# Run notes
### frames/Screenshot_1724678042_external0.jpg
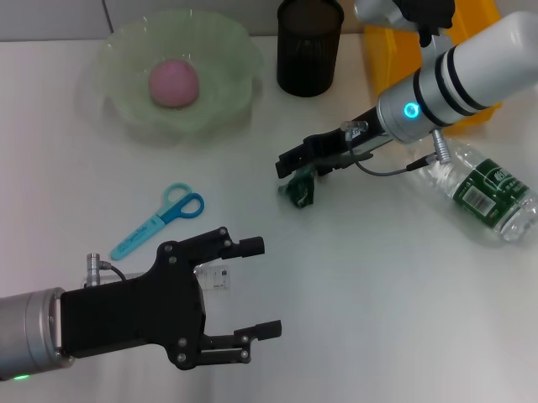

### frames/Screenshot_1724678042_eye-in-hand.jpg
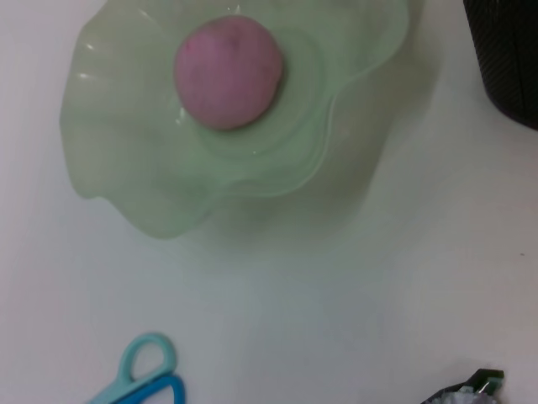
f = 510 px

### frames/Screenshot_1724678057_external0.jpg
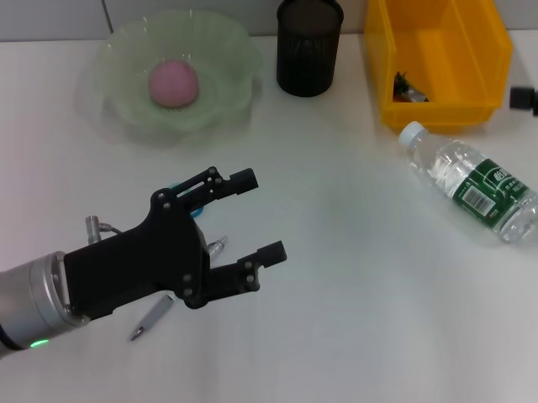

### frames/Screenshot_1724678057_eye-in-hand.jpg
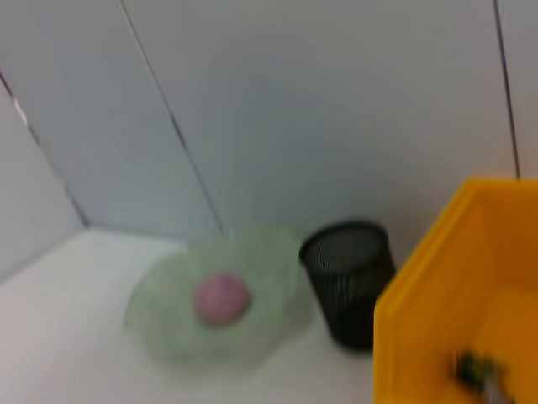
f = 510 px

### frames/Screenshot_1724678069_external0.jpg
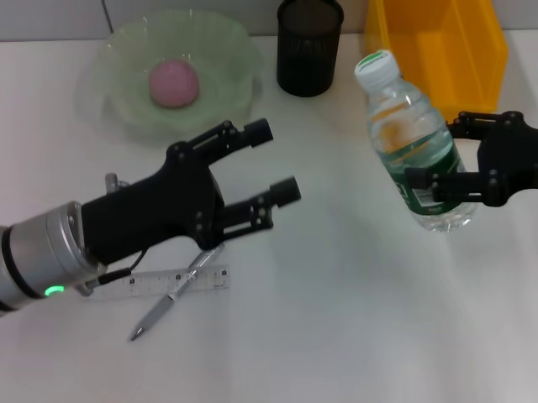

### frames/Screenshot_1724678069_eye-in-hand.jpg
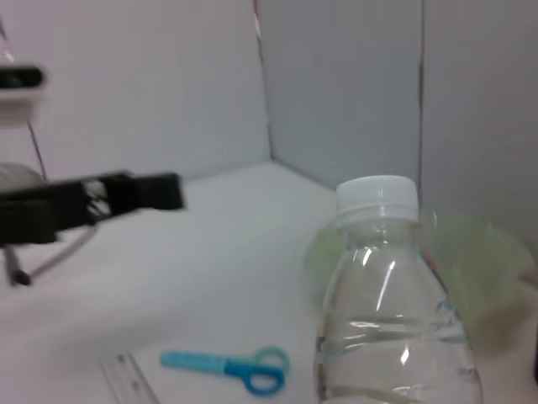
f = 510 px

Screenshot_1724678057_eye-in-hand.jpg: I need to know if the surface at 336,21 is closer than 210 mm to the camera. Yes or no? no
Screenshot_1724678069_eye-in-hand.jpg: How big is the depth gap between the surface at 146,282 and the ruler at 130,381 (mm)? About 156 mm further away.
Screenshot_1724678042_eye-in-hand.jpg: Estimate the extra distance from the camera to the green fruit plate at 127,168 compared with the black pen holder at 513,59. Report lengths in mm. Roughly 105 mm farther from the camera.
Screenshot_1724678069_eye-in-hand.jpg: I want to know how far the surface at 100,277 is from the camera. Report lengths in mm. Maybe 644 mm.
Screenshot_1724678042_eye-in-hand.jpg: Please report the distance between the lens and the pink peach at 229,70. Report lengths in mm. It's 275 mm away.
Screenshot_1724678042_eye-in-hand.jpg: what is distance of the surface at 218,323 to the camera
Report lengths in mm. About 273 mm.
